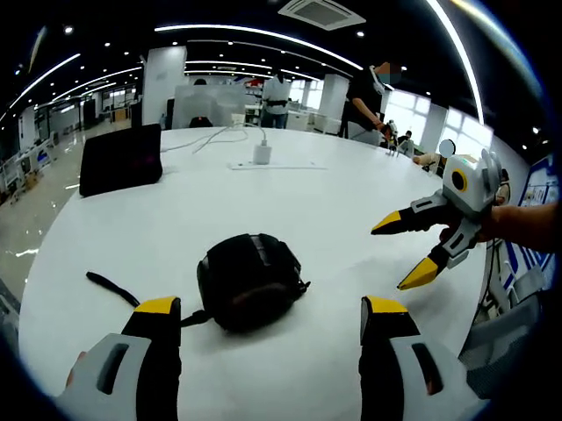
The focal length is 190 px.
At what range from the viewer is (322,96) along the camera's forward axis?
5.321 metres

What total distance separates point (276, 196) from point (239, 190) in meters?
0.078

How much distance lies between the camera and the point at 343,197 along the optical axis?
43.3cm

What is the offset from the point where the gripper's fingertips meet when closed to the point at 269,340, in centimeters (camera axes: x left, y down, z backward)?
(1.2, 6.6, -3.9)

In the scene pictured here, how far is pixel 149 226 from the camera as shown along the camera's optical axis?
25.5cm

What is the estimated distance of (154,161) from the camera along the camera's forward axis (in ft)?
1.138

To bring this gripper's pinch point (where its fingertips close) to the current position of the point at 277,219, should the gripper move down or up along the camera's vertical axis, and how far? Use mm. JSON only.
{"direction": "up", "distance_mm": 51}

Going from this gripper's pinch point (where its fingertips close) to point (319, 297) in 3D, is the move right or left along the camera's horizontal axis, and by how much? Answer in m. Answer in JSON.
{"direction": "right", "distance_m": 0.047}

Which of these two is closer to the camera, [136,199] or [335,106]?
[136,199]

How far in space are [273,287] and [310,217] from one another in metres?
0.220

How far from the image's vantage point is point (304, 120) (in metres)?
3.614

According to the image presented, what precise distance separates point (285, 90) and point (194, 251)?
3.005m

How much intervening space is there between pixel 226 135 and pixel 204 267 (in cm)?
79.3

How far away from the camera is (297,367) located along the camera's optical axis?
0.134 m

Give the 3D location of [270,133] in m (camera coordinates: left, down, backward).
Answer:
(0.040, -0.441, -0.941)

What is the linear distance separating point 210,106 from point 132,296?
3.670ft

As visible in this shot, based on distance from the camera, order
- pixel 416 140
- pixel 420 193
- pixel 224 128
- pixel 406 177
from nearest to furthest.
pixel 420 193, pixel 406 177, pixel 224 128, pixel 416 140

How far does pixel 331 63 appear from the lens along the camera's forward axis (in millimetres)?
3919

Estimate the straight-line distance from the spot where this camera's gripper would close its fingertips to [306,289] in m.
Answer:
0.097

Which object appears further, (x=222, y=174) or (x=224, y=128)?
(x=224, y=128)

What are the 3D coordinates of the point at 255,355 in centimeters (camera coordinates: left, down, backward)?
(2.1, 13.3, -13.9)

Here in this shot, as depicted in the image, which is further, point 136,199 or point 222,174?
point 222,174

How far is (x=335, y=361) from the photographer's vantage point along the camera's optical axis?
0.456ft

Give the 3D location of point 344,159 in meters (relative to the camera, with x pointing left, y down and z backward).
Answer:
(-0.296, -0.247, -0.758)

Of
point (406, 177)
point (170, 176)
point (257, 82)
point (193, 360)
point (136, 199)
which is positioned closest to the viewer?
point (193, 360)

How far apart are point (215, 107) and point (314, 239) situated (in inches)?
41.51

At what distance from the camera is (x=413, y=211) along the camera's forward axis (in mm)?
191
